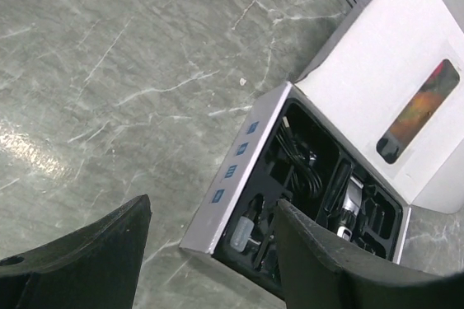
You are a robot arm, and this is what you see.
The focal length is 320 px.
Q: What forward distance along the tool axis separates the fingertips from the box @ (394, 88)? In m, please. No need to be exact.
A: 0.26 meters
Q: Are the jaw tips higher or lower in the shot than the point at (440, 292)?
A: higher
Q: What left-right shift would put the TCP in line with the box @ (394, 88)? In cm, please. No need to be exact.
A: right 22 centimeters
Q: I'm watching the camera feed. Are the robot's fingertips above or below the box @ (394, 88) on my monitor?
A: below
